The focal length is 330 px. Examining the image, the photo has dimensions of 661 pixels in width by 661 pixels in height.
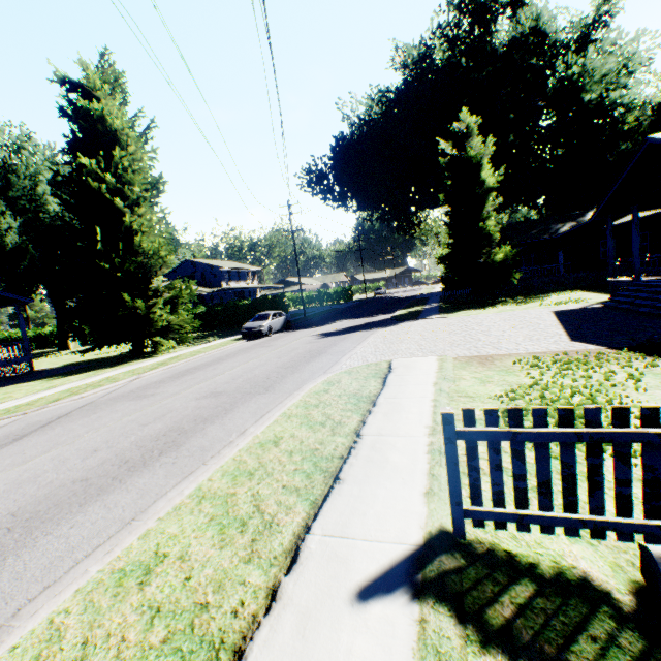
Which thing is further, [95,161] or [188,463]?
[95,161]

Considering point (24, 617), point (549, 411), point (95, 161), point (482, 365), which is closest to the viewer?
point (24, 617)

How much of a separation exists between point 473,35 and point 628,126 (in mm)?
22304

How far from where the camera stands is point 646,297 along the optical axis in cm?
1409

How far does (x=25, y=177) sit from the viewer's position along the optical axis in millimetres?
28516

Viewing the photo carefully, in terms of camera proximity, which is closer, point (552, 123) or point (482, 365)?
point (482, 365)

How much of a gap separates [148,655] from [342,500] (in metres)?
2.13

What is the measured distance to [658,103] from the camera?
3997 centimetres

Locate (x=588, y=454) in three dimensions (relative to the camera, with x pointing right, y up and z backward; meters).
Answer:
(2.22, -1.07, -2.85)

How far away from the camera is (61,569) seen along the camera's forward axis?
3578mm

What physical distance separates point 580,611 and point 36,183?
4184 cm

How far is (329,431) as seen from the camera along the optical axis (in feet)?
19.2

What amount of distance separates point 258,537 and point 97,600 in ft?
4.77

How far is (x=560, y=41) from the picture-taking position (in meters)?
44.1

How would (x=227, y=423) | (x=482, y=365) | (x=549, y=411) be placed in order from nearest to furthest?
1. (x=549, y=411)
2. (x=227, y=423)
3. (x=482, y=365)

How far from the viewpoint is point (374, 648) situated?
2277 millimetres

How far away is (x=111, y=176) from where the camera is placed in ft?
63.3

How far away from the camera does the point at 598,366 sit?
24.8 ft

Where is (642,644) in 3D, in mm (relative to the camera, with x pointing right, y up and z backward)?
(2284, -2299, -2416)

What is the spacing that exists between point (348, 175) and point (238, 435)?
48.8 m

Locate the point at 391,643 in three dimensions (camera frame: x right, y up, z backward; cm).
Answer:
(43, -217, -229)

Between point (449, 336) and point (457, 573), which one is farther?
point (449, 336)

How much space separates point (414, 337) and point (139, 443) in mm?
10878
